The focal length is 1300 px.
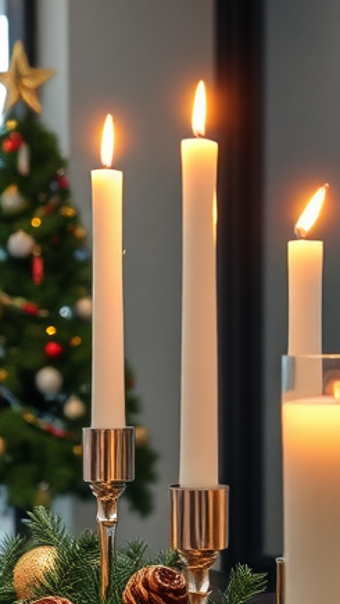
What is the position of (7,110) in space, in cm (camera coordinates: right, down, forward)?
(-48, -57, 397)

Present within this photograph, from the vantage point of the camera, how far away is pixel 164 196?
4.41 m

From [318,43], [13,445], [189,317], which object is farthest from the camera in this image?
[318,43]

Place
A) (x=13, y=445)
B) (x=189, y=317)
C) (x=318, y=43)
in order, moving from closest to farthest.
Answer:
(x=189, y=317)
(x=13, y=445)
(x=318, y=43)

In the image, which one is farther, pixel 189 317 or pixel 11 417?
pixel 11 417

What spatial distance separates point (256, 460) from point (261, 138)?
1.09 metres

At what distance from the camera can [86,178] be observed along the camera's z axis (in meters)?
4.16

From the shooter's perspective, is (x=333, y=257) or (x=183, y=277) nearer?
(x=183, y=277)

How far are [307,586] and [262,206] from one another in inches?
153

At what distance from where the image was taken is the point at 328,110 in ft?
13.9

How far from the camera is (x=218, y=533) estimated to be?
2.25 feet

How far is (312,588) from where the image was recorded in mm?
627

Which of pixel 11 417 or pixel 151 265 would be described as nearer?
pixel 11 417

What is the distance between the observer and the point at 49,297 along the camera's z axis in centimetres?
371

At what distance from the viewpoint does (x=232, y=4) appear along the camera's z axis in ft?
14.7

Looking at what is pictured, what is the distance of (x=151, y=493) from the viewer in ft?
13.6

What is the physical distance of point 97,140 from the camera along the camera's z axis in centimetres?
413

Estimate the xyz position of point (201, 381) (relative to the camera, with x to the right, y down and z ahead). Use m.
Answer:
(0.02, 0.04, 0.69)

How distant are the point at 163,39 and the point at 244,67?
11.9 inches

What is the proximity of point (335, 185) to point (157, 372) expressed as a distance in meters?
0.84

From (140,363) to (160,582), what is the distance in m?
3.50

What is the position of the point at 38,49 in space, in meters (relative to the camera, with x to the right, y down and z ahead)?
(-0.42, -0.80, 4.26)

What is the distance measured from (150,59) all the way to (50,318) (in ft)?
3.53
